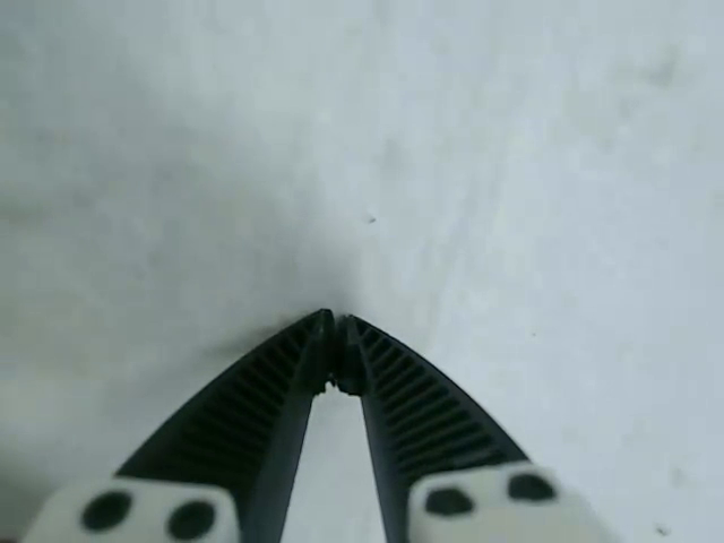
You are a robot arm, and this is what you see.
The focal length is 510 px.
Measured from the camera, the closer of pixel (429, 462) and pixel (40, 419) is pixel (429, 462).
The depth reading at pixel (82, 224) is 12.1 cm.
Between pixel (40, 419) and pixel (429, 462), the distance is 10.3 cm.
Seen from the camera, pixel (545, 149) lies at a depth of 14.8 cm.
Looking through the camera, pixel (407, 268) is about 14.4 cm away.
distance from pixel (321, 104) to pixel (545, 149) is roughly 6.6 cm
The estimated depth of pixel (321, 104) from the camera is 12.8 cm.
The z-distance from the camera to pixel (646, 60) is 14.6 cm.
